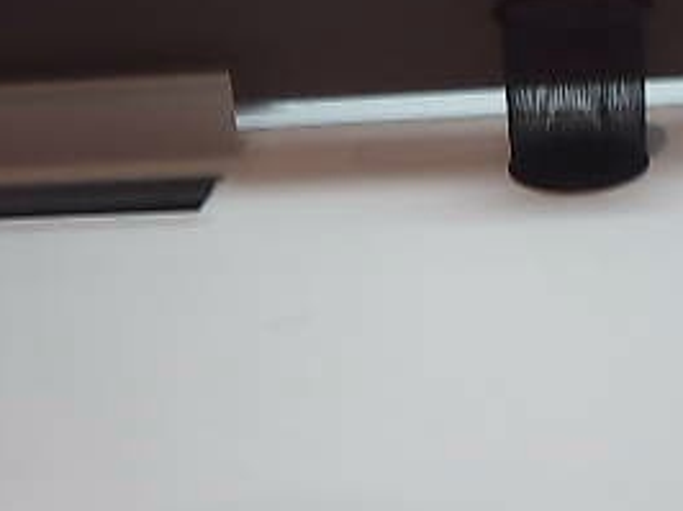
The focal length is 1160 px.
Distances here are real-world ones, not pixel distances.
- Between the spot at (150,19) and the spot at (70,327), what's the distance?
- 10.6 inches
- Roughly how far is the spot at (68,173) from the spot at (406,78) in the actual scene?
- 9.1 inches
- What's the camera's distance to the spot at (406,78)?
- 30.4 inches
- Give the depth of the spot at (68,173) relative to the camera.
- 31.1 inches
